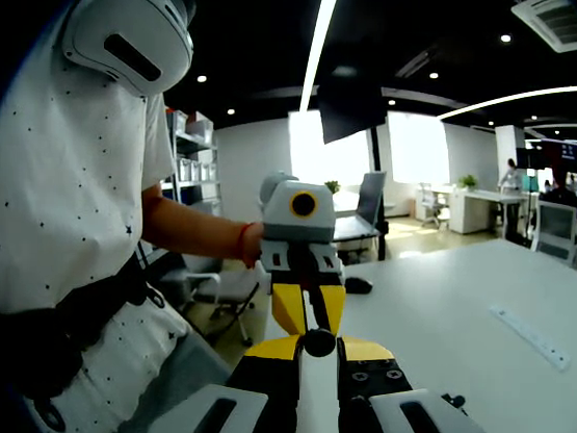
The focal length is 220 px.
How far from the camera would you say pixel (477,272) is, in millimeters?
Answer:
541 mm
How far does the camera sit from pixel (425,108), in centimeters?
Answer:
405.5 cm
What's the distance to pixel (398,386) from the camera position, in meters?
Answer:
0.052 m
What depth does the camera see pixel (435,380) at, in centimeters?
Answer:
23.7 cm
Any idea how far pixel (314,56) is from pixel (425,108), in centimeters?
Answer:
348.4 cm
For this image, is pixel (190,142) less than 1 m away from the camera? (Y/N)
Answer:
N
